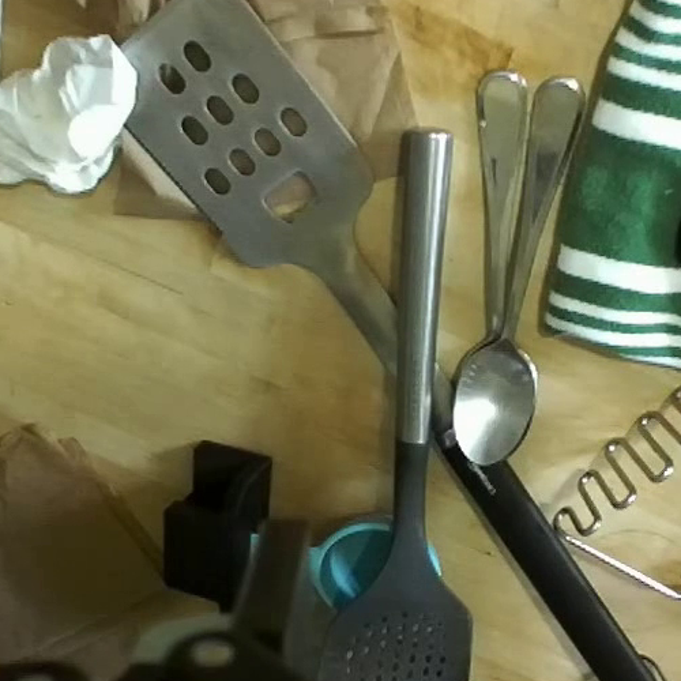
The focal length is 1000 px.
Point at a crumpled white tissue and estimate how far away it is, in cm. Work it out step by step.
Pixel: (60, 112)
Opposite edges: (56, 192), (59, 38)
Apparent span = sqrt((59 - 56)^2 + (192 - 38)^2) = 154 px
Real span: about 7.2 cm
Distance = focal length * real span / apparent span = 1000 * 7.2 / 154 = 46.8 cm
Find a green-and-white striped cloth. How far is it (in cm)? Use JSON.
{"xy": [619, 218], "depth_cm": 46.5}
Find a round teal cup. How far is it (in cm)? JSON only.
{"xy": [346, 560], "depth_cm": 56.7}
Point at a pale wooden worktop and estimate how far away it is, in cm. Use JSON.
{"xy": [53, 369], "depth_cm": 58.2}
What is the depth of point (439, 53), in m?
0.463
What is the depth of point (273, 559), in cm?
14.0
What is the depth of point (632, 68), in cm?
43.4
